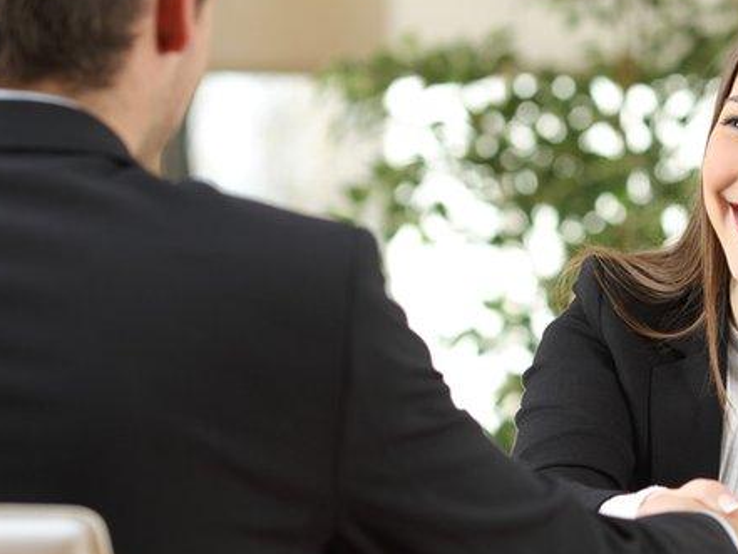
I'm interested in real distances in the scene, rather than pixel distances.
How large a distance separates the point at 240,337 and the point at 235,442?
6 centimetres

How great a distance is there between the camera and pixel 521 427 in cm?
427

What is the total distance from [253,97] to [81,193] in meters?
5.79

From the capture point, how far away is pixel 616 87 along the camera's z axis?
7.57 meters

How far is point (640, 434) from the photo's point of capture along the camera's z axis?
4.21m

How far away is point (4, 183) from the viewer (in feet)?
7.33

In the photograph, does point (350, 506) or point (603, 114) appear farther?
point (603, 114)

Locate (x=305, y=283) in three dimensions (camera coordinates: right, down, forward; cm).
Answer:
(-4, 0, 223)

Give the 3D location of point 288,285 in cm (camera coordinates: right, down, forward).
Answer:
(-5, 0, 222)

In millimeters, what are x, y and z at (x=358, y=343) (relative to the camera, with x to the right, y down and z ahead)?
(-6, 39, 2243)

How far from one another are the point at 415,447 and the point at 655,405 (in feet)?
6.36

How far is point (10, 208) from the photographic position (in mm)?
2222

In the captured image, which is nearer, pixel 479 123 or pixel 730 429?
pixel 730 429

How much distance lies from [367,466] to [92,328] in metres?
0.20

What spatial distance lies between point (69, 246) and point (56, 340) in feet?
0.20

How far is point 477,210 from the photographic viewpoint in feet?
24.8

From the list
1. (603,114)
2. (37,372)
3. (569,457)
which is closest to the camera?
(37,372)

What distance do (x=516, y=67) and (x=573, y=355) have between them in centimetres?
331

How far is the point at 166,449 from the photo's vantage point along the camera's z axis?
2.18 m

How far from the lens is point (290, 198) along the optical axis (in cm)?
804

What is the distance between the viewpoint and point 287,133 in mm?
8058

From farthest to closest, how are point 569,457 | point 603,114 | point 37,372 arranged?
point 603,114 → point 569,457 → point 37,372

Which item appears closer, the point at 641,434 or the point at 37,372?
the point at 37,372
